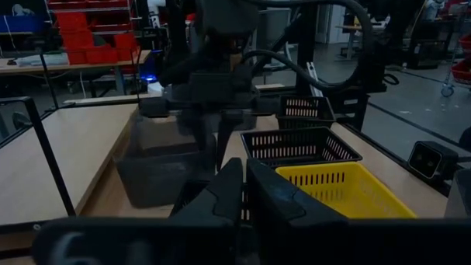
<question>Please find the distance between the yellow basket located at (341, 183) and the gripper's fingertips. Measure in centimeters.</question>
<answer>approx. 27.3 cm</answer>
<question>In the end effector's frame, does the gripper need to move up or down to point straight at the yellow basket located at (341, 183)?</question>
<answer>down</answer>
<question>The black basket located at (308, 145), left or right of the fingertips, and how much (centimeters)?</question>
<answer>13.9 cm to the right</answer>
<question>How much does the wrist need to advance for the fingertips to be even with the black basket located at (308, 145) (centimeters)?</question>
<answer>approx. 31.5 cm</answer>
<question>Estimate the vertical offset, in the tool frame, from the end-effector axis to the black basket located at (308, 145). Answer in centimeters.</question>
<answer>12.8 cm down</answer>
